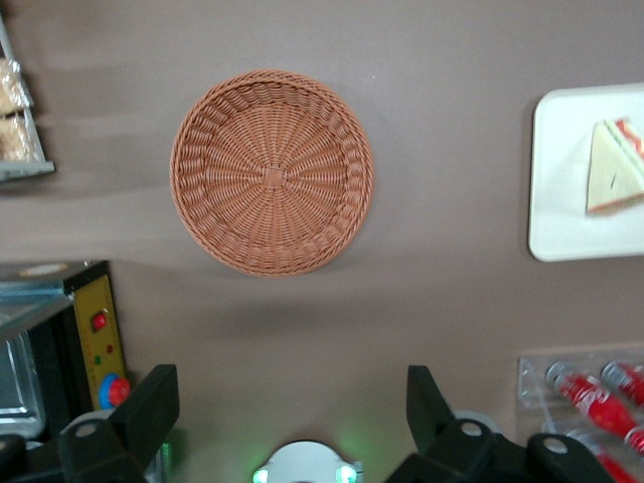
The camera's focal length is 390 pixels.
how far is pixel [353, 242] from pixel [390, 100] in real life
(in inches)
Roughly 8.9 inches.
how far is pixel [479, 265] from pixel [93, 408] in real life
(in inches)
Roughly 25.2 inches.
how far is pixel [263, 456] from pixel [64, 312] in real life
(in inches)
Roughly 17.2 inches.
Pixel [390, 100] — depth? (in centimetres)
Roughly 59.4 centimetres.
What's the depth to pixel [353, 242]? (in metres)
Roughly 0.641 metres.
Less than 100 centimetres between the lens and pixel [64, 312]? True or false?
True.
